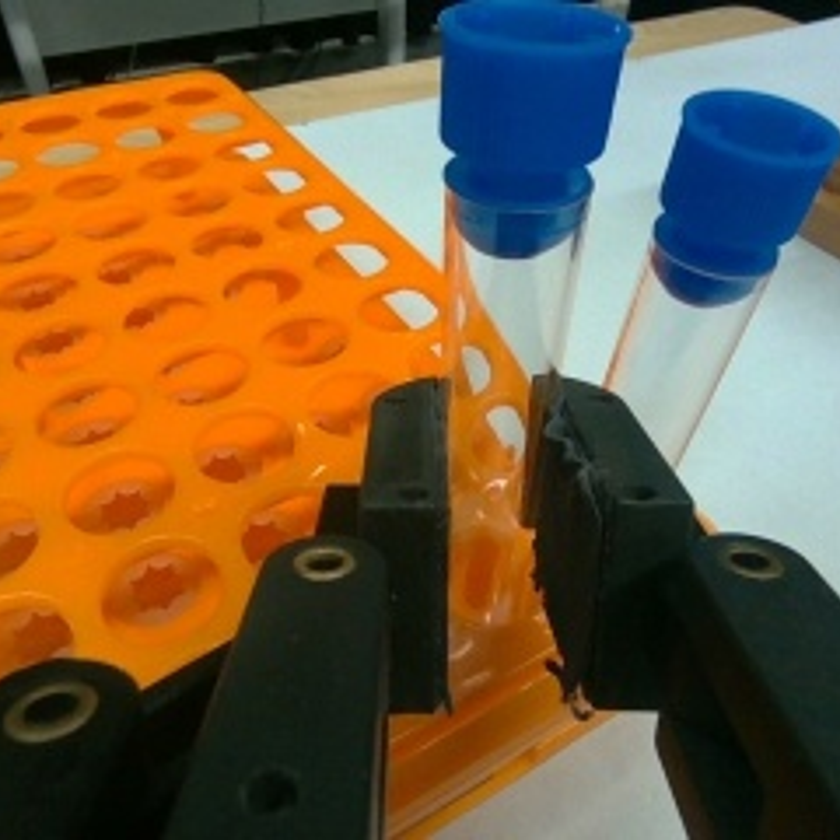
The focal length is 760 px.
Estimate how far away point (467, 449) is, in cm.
8.2
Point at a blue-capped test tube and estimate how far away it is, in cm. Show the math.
Location: (757, 148)
Opposite edges: (623, 394), (777, 99)
Apparent size = √((777 − 623)² + (394 − 99)²) = 333 px
Actual size ≈ 3.6 cm
Depth = focal length × actual size ÷ apparent size = 760 × 3.6 ÷ 333 = 8.2 cm
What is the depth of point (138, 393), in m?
0.147
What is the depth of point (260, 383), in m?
0.150
